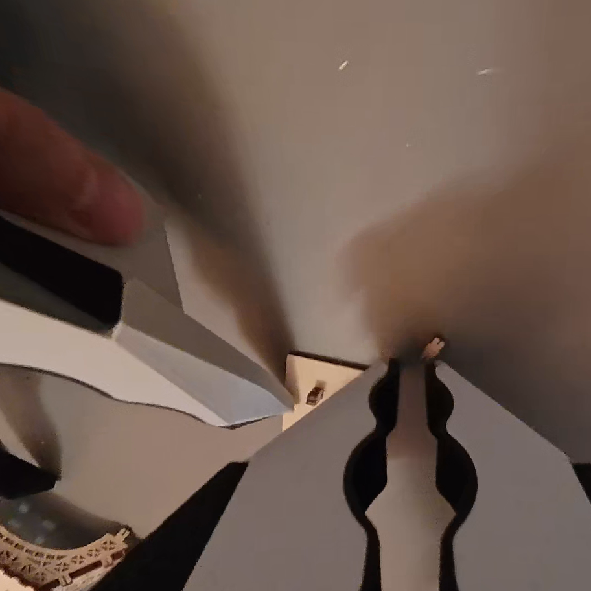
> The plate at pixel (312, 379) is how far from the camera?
0.161 meters
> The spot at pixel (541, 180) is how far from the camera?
0.130 meters
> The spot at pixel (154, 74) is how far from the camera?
0.159 meters
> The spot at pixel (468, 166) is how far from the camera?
0.136 meters
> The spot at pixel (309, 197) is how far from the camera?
0.152 meters
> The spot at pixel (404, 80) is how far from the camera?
0.138 meters
